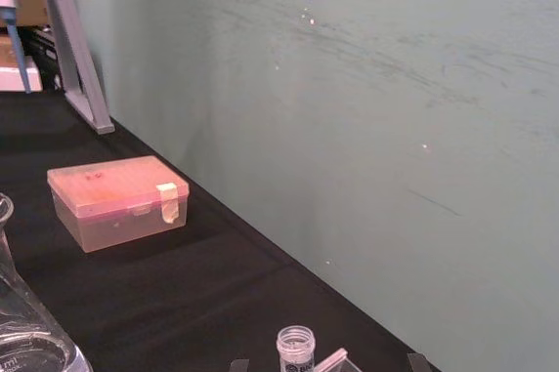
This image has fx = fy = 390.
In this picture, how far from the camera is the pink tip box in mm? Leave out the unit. 370
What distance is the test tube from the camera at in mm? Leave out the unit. 191
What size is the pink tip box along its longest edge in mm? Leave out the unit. 130
